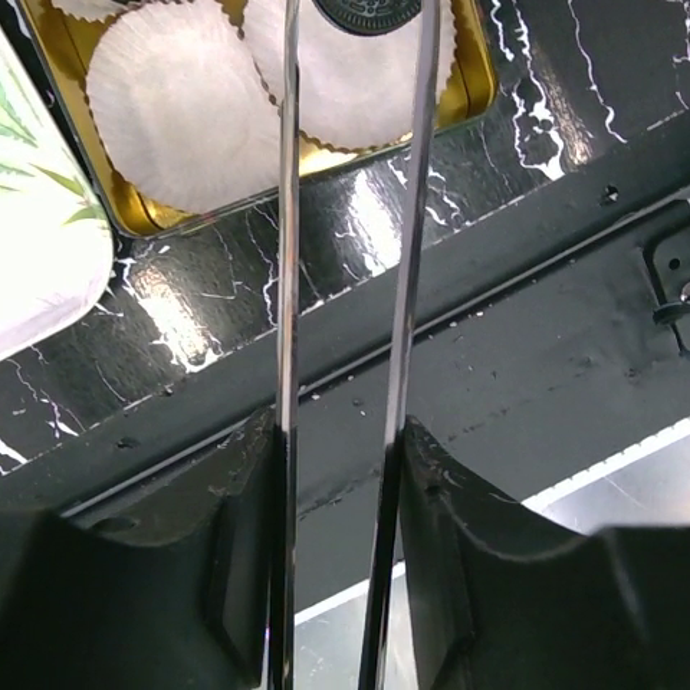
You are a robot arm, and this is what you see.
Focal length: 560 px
(1) Suppose a fan blew on the gold tin seen at (65,39) from the side that faces the centre of the picture. Which way would it get pushed, right or left?
Solution: left
(2) Would rotating the camera to the left push the leaf-print tray seen at (0,237) further from the centre of view?
Solution: no
